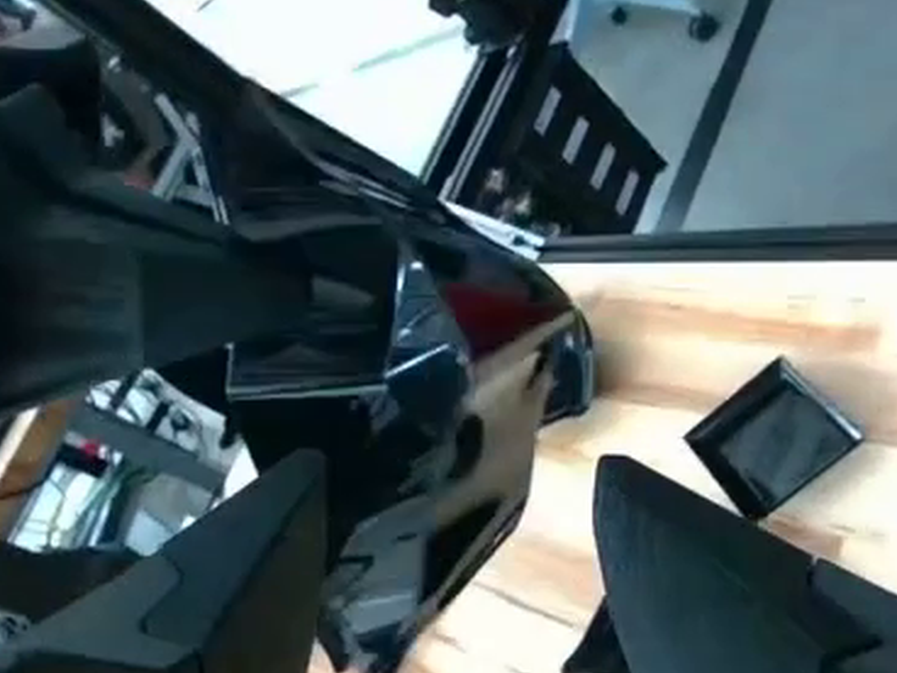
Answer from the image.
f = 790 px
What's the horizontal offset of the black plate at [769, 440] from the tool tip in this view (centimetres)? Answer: right: 16.3 centimetres
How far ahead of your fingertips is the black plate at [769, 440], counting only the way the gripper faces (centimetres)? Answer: 24.2 centimetres
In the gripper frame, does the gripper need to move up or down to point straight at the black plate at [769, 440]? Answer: down
